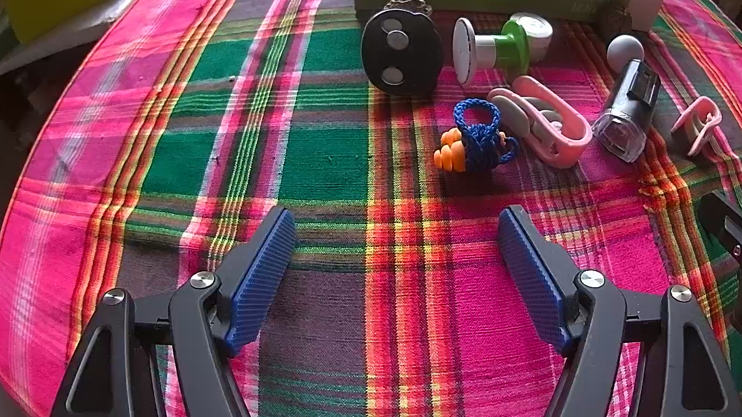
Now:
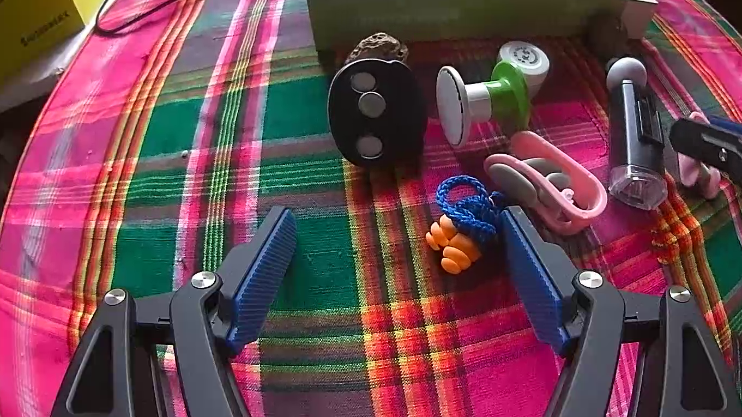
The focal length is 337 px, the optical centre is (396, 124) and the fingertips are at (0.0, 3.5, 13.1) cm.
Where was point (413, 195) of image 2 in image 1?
[424, 118]
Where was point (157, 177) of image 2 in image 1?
[204, 95]
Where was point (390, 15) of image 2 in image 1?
out of view
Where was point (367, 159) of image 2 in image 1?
[389, 85]
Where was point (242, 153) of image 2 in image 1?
[283, 80]
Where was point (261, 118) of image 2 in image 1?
[303, 56]
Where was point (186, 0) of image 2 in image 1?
out of view
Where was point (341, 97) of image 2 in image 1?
[374, 35]
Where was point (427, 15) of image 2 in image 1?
out of view
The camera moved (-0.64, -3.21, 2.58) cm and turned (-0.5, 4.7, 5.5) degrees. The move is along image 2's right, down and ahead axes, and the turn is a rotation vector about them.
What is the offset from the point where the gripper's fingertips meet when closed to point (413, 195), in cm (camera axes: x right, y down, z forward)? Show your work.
In image 1: (424, 118)
Lens distortion: small
Corrected for the turn = (424, 118) rotated by (0.5, -4.7, -5.5) degrees = (395, 114)
Parallax in y = 114 - 195 = -81 px
Pixels from centre = 114 - 124 = -10 px
Depth = (focal length · move down - pixels from centre · move ahead) / parallax = (337 · (-3.21) - (-10) · 2.58) / (-81) = (-1081.77 - (-25.8)) / (-81) = -1055.97 / (-81) = 13.0 cm
Right of the camera = (x - centre x) · depth / focal length = (413 - 396) · 13.0 / 337 = 0.7 cm
Down from the camera = (y - centre y) · depth / focal length = (195 - 124) · 13.0 / 337 = 2.7 cm
Offset = (right, down, depth) - fingertips = (0.7, 2.7, 13.0) - (0.0, 3.5, 13.1) = (0.7, -0.8, -0.1) cm
Between the fingers? yes
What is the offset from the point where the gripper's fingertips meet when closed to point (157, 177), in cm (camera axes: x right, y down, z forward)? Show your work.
In image 1: (204, 95)
Lens distortion: too large to triangulate
Depth ≈ 13.1 cm
Right of the camera ≈ -11.5 cm
Down from the camera ≈ 2.6 cm
Offset = (right, down, depth) - fingertips = (-11.5, 2.6, 13.1) - (0.0, 3.5, 13.1) = (-11.5, -0.9, 0.0) cm
Between the fingers? no
